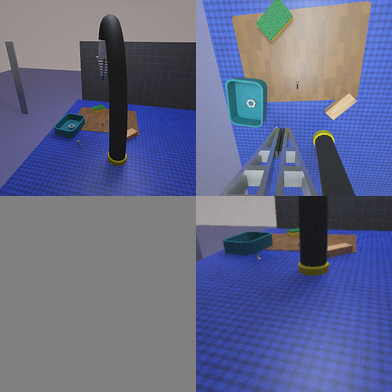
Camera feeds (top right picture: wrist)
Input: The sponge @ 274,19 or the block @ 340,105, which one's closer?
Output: sponge
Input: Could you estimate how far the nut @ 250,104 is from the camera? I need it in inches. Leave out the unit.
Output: 16.4
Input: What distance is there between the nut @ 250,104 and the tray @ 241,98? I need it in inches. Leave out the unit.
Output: 1.8
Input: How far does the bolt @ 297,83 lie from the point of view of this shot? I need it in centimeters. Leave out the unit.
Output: 37.4
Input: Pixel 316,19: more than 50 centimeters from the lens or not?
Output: No
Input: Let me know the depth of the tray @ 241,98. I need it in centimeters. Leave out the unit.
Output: 41.9
